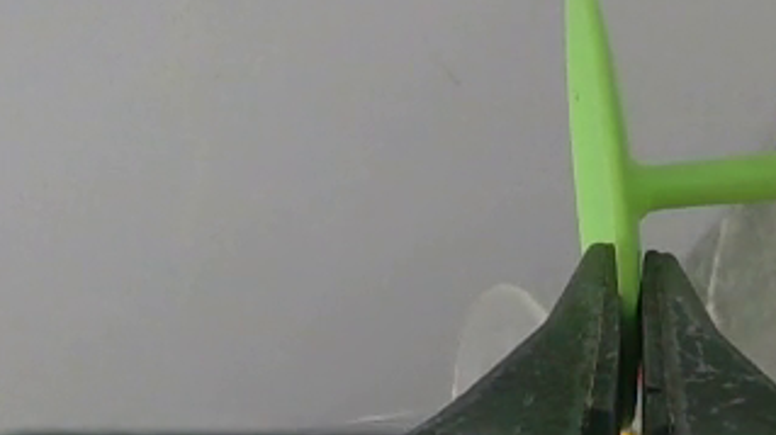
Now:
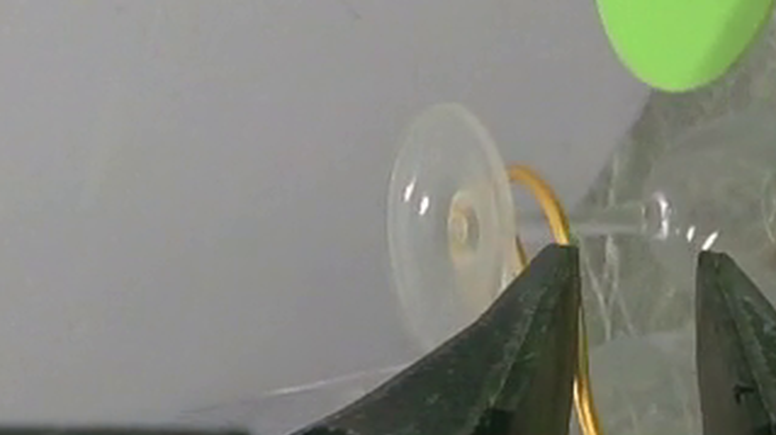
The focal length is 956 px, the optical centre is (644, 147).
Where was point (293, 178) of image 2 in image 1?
[388, 229]
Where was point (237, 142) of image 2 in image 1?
[332, 196]
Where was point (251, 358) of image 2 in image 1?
[341, 386]
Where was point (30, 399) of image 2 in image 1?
[127, 414]
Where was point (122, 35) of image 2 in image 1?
[220, 98]
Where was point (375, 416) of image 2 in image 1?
on the gripper
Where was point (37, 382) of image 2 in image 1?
[134, 400]
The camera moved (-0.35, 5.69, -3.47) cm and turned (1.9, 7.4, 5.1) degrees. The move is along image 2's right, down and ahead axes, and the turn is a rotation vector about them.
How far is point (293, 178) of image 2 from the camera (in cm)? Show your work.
Match in image 1: (388, 229)
Lens distortion: small
With the camera's turn undone = (388, 229) rotated by (-1.9, -7.4, -5.1) degrees = (259, 295)
Disparity in y = 295 − 178 = 117 px
Pixels from centre = 295 − 147 = 148 px
Depth = (focal length × move down − pixels from centre × move ahead) / disparity = (956 × 5.69 − 148 × (-3.47)) / 117 = (5439.64 − (-513.56)) / 117 = 5953.2 / 117 = 50.9 cm
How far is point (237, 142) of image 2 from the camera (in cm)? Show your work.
Match in image 1: (332, 196)
Lens distortion: small
With the camera's turn undone = (332, 196) rotated by (-1.9, -7.4, -5.1) degrees = (195, 266)
Disparity in y = 266 − 142 = 124 px
Pixels from centre = 266 − 147 = 119 px
Depth = (focal length × move down − pixels from centre × move ahead) / disparity = (956 × 5.69 − 119 × (-3.47)) / 124 = (5439.64 − (-412.93)) / 124 = 5852.57 / 124 = 47.2 cm
